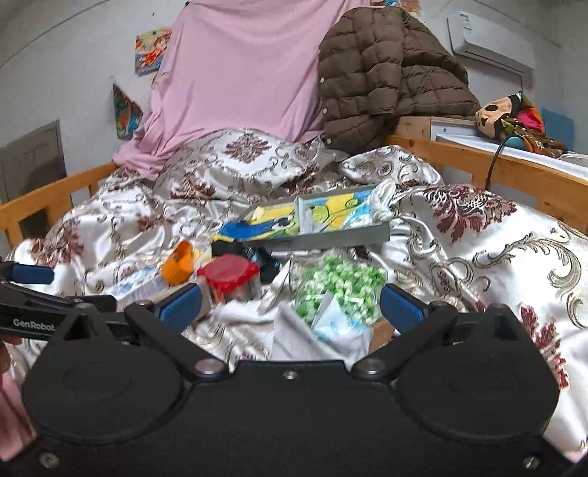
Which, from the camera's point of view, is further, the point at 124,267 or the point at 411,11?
the point at 411,11

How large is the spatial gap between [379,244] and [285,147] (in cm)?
63.9

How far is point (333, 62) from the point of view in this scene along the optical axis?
3.329 ft

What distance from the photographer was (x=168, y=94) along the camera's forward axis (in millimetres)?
1175

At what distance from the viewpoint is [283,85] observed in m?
1.318

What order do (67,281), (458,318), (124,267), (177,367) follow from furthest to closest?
(124,267) → (67,281) → (458,318) → (177,367)

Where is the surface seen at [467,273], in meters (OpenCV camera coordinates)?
(0.272, 0.077, 0.362)

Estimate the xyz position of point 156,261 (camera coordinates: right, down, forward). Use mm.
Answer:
(-279, 75, 502)

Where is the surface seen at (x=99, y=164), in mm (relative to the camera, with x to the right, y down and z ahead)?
(-1211, -374, 1368)

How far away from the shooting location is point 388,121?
942 millimetres

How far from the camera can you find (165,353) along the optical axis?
0.060 meters

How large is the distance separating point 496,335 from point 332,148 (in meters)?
1.142

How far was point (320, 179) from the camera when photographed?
976 mm

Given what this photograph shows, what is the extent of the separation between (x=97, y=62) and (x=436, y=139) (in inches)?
73.71

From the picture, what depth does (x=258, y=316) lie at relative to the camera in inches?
14.30

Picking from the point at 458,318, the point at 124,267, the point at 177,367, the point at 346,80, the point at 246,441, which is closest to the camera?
the point at 246,441

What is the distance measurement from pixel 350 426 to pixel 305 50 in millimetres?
1573

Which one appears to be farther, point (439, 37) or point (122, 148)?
point (439, 37)

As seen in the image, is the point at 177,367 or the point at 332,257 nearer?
the point at 177,367

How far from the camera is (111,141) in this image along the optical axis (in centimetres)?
133.7

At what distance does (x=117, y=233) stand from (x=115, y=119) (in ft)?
3.921

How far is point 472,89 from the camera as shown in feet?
4.689

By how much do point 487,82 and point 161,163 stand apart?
7.092 feet
